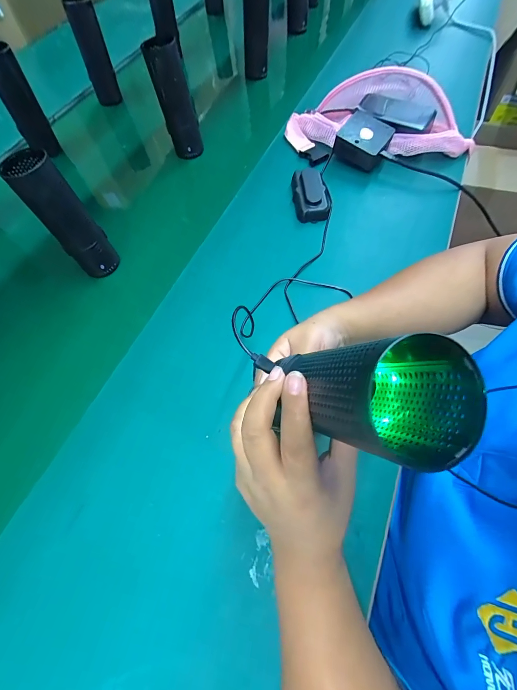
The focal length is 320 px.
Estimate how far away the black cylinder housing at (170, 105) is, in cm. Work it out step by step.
Endpoints: (156, 37), (195, 158)
Physical size ≈ 22.2 cm
Size in pixels = √((195 - 156)² + (158 - 37)²) = 127 px
Distance from the camera = focal length × physical size / size in pixels = 320 × 22.2 / 127 = 55.9 cm
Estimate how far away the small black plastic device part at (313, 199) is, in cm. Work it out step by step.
Endpoints: (310, 168), (310, 222)
Physical size ≈ 8.9 cm
Size in pixels = 222 - 168 = 54 px
Distance from the camera = focal length × physical size / size in pixels = 320 × 8.9 / 54 = 52.7 cm
